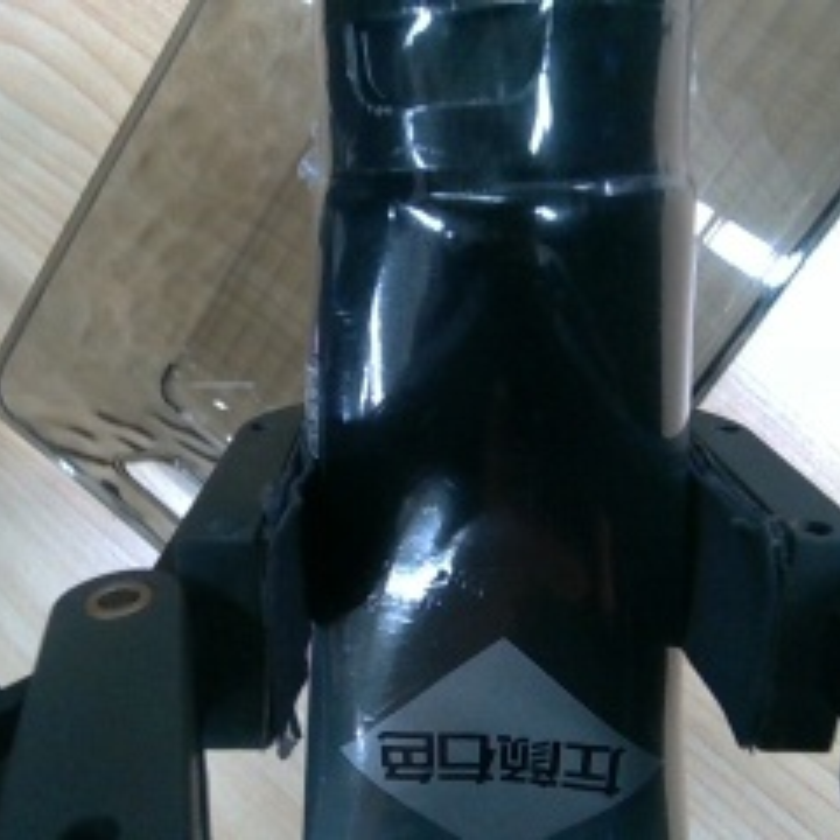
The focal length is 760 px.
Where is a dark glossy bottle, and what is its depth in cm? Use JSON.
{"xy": [498, 418], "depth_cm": 7.5}
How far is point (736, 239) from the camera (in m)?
0.222
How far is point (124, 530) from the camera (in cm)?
29.0
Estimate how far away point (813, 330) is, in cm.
21.7
